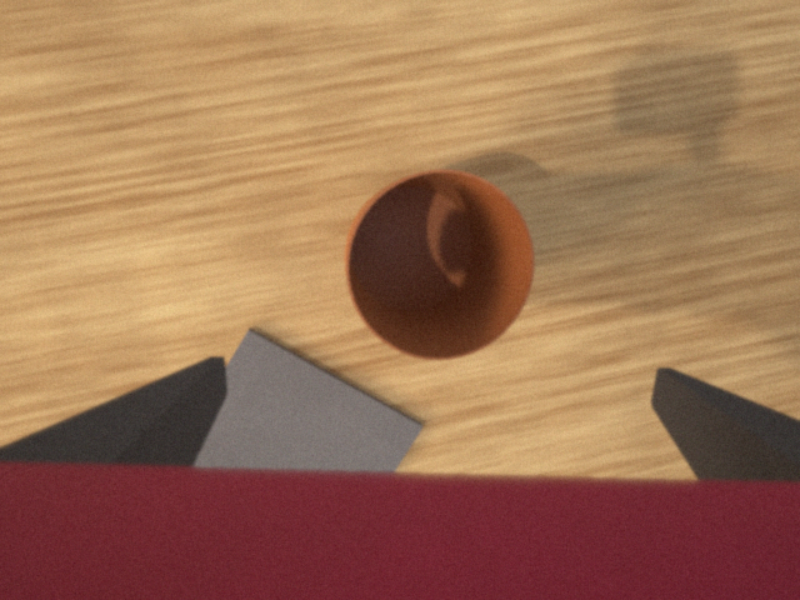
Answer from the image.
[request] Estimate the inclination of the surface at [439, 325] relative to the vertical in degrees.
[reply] 3 degrees
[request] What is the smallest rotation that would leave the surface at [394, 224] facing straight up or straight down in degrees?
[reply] 0 degrees
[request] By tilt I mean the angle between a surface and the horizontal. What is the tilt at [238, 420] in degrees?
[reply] 0 degrees
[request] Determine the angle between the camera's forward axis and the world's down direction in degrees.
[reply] 12 degrees
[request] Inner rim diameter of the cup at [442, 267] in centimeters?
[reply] 7 centimeters
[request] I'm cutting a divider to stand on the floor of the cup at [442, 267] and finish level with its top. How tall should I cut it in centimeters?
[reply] 8 centimeters
